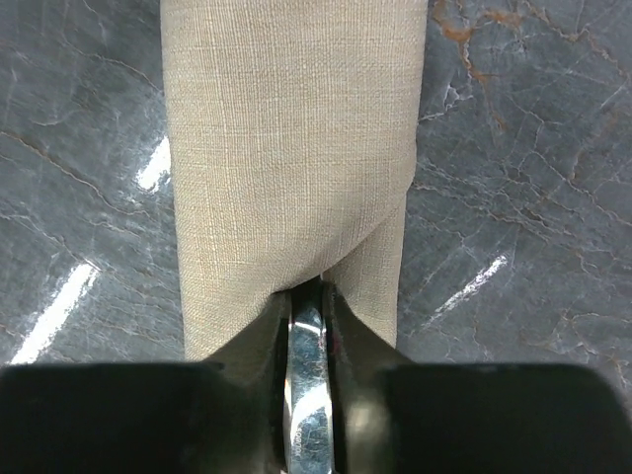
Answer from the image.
Q: What is the depth value of the spot at x=319, y=401?
[A] 0.317 m [B] 0.158 m [C] 0.636 m [D] 0.079 m
A: B
Q: What is the depth value of the spot at x=265, y=39?
[A] 0.055 m [B] 0.211 m [C] 0.108 m [D] 0.413 m
A: C
Q: What is the depth value of the spot at x=247, y=144?
[A] 0.120 m [B] 0.170 m
A: A
Q: What is the depth value of the spot at x=409, y=456?
[A] 0.055 m [B] 0.035 m
A: B
